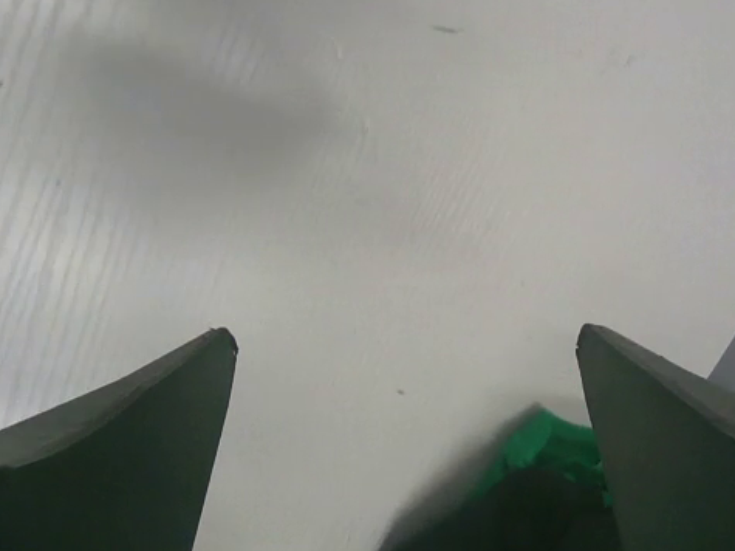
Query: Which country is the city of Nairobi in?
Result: Kenya
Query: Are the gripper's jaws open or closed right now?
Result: They are open.
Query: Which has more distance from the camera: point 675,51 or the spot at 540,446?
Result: the spot at 540,446
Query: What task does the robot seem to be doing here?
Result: It may be approaching a green and black object on a pale surface, but the exact task isn't clear.
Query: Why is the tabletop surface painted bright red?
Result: It isn't red; it's whitish-grey.
